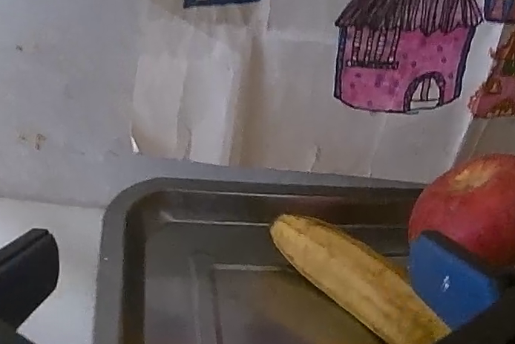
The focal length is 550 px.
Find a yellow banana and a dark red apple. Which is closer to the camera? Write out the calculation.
Yellow banana: at (355, 275), depth ≈ 23.5 cm
Dark red apple: at (495, 204), depth ≈ 19.9 cm
Depths: 19.9 < 23.5
Closer: dark red apple
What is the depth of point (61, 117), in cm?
27.9
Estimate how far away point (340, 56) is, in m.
0.28
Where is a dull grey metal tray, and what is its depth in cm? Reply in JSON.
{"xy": [194, 281], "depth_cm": 25.6}
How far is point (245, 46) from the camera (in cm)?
27.1
